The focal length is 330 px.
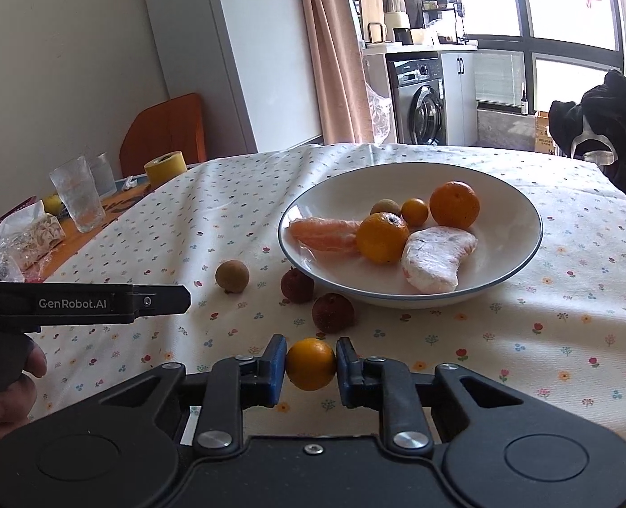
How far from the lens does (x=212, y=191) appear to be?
468mm

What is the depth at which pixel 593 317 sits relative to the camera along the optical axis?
0.16m

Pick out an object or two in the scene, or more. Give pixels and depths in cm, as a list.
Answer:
- white bowl [523,218]: 21.8 cm

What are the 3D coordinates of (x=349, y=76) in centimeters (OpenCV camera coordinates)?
(14.3, -70.0, 118.4)

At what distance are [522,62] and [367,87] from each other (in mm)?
1694

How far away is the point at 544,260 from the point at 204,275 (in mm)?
286

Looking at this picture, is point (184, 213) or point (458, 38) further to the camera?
point (458, 38)

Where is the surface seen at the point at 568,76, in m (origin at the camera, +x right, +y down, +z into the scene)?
(1.925, -1.362, 1.693)

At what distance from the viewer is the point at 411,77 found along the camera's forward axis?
155.5 centimetres

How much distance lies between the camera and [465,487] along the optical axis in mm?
40

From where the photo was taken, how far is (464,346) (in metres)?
0.18

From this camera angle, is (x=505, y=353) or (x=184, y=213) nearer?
(x=505, y=353)

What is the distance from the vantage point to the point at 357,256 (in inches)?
10.00

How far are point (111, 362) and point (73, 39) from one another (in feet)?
4.57

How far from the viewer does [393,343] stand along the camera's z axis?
19.0cm

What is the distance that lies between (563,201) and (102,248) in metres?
0.56

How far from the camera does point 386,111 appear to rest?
1426 millimetres

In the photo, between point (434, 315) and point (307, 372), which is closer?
point (307, 372)
